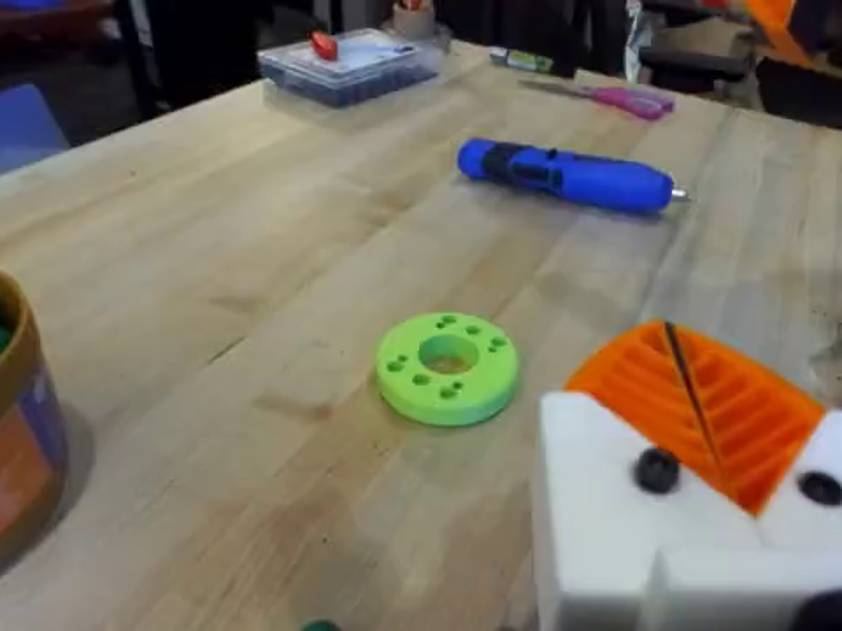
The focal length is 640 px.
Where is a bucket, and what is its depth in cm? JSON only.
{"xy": [9, 411], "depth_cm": 25.5}
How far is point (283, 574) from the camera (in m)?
0.295
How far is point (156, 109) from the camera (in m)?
2.591
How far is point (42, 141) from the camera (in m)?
1.435
